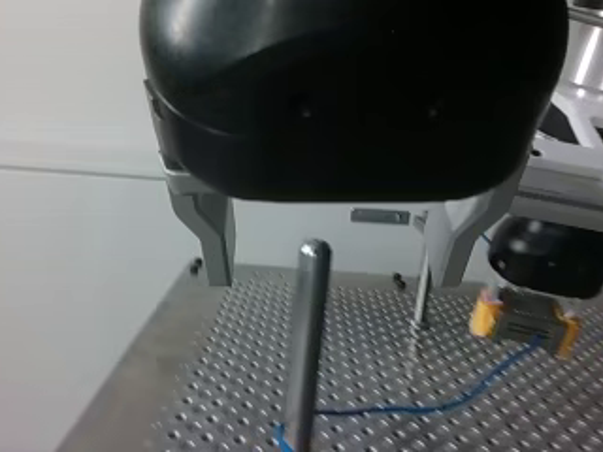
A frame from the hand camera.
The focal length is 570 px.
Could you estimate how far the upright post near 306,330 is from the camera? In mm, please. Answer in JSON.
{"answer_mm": 210}
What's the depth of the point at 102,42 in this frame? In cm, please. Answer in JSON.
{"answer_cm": 111.9}
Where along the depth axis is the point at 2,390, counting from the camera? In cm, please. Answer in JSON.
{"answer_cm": 126.8}
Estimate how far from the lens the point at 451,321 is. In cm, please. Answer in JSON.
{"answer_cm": 57.0}
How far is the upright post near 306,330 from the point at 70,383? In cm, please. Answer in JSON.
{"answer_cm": 121.9}
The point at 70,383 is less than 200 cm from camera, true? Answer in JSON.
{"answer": true}
